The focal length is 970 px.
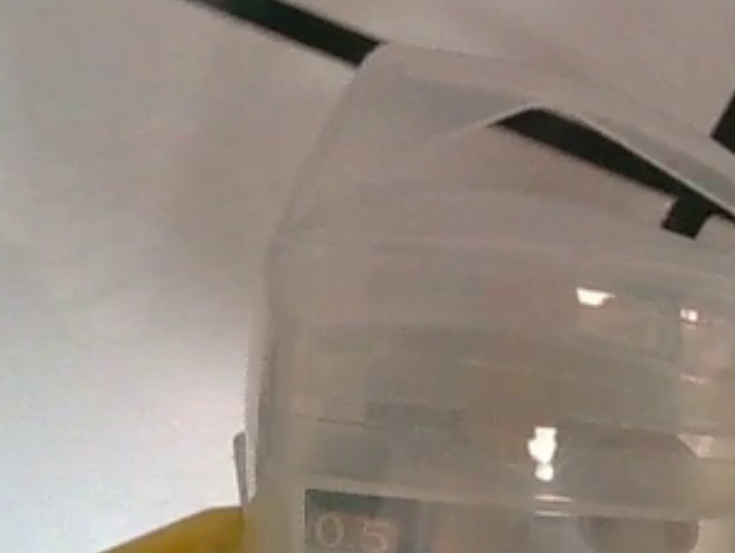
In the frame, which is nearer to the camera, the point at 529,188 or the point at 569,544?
the point at 569,544

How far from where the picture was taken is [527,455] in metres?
0.078

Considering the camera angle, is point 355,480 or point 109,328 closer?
point 355,480

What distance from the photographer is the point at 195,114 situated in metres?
0.105

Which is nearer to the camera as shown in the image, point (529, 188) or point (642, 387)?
point (642, 387)

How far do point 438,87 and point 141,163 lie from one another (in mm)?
35

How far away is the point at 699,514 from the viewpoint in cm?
8.0

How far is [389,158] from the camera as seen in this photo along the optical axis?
0.101 meters

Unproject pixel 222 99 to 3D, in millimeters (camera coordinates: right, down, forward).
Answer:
(-15, -19, 103)

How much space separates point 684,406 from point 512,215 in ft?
0.086

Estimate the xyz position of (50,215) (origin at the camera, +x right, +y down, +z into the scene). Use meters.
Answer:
(-0.036, -0.007, 0.115)

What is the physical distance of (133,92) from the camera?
0.105 metres

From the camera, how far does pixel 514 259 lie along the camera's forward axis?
80 mm

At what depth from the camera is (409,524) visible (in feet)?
0.265

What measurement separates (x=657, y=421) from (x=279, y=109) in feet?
0.164

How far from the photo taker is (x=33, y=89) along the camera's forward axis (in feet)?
0.352

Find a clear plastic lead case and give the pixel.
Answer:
(519, 372)

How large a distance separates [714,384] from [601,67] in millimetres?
32
